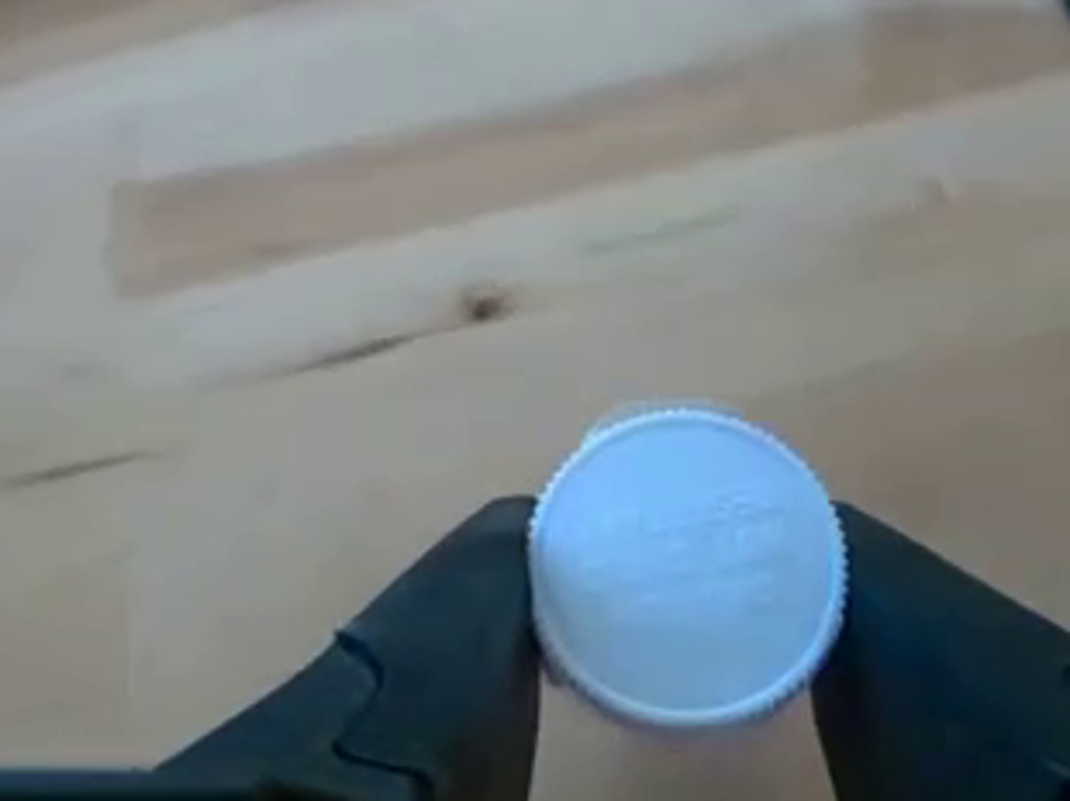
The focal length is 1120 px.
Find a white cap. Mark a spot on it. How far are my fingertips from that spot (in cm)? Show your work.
Where the fingertips would meet: at (690, 556), depth ≈ 11.0 cm
White cap: at (681, 571), depth ≈ 9.3 cm
Forward = object depth − fingertip depth = 9.3 − 11.0 = -1.7 cm
Right of the fingertips ≈ -0.2 cm
Down from the fingertips ≈ -0.2 cm
Straight-line distance = √(forward² + right² + down²) = √((-1.7)² + (-0.2)² + (-0.2)²) = 1.7 cm
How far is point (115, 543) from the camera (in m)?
0.171
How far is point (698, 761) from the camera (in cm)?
14.8
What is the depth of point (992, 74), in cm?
18.4
